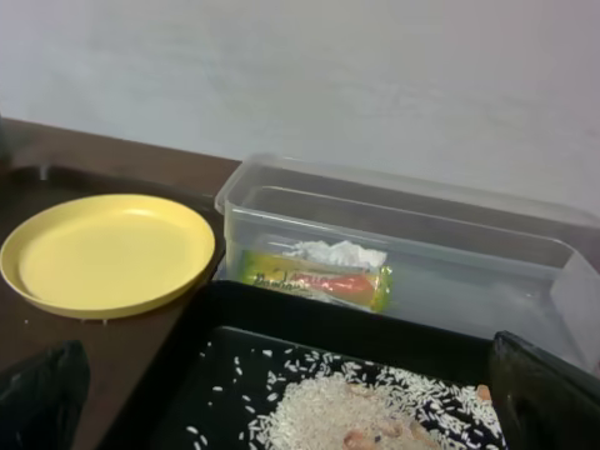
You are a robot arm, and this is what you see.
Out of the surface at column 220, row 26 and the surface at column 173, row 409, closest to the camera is the surface at column 173, row 409.
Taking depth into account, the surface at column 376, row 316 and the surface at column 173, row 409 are 16cm apart.
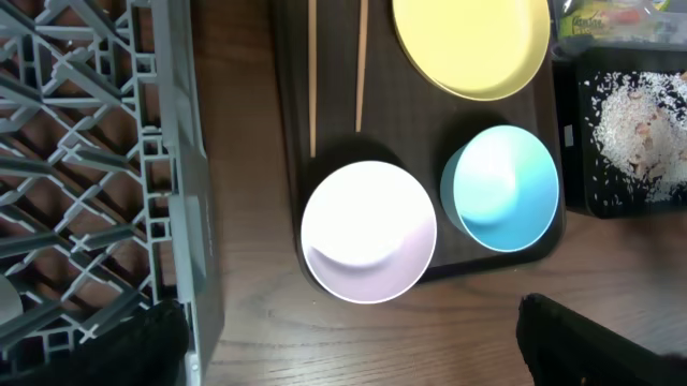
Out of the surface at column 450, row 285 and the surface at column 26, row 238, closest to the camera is the surface at column 26, row 238.
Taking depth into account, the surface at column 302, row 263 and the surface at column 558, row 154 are 30cm apart.
